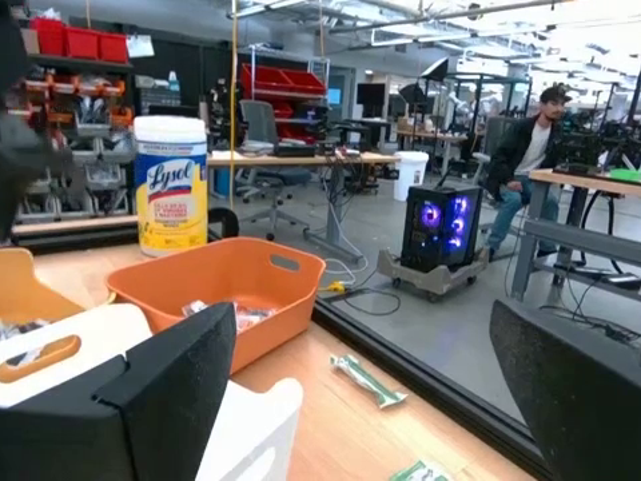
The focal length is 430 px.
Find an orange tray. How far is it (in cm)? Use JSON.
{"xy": [247, 271], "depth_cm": 55.2}
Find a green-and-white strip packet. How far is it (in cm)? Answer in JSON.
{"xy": [346, 362], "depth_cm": 43.2}
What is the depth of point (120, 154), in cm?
202.5
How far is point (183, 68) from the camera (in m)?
3.884
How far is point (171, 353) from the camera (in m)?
0.075
